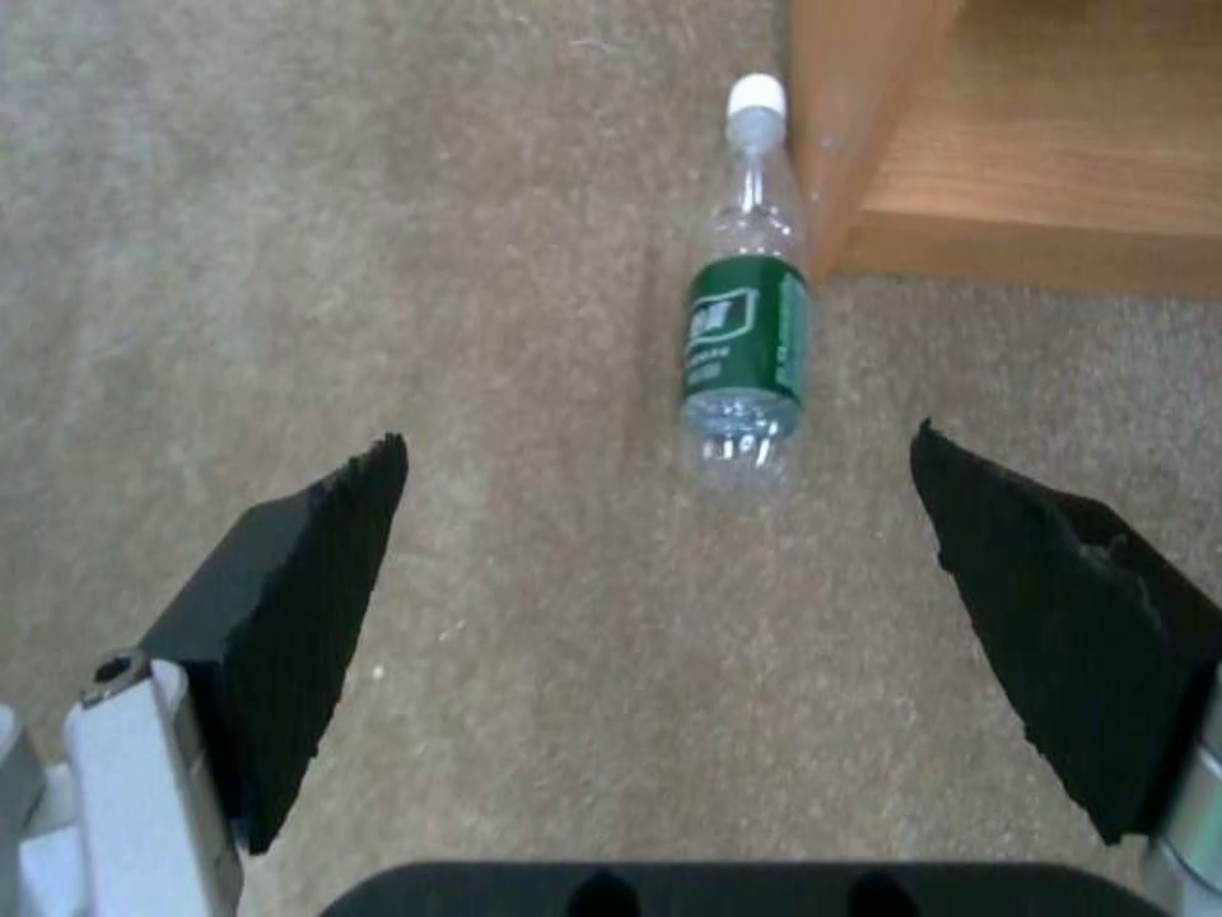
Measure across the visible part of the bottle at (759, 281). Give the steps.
True span: about 5.8 cm
Edges: (694, 277), (806, 285)
Span in the image = sqrt((806 - 694)^2 + (285 - 277)^2) = 112 px
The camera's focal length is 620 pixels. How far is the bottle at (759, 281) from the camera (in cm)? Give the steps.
Distance from the camera = focal length * true span / span in the image = 620 * 5.8 / 112 = 32.1 cm
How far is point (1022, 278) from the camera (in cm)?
36.2
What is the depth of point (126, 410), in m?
0.366
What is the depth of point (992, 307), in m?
0.372
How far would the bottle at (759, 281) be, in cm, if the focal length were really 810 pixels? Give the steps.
Distance from the camera = focal length * true span / span in the image = 810 * 5.8 / 112 = 41.9 cm
